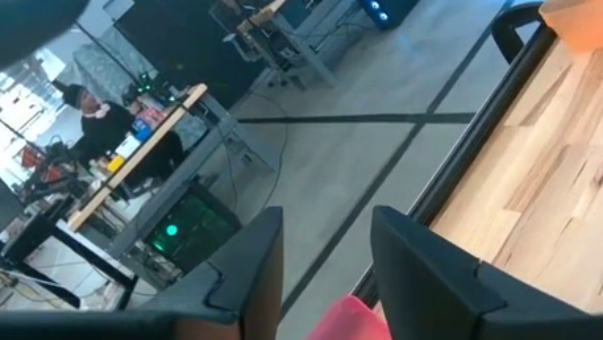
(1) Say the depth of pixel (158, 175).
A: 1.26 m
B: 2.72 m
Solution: B
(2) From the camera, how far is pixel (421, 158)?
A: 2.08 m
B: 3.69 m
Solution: A
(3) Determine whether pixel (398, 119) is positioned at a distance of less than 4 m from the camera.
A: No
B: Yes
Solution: B
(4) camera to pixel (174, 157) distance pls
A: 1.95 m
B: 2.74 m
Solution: B
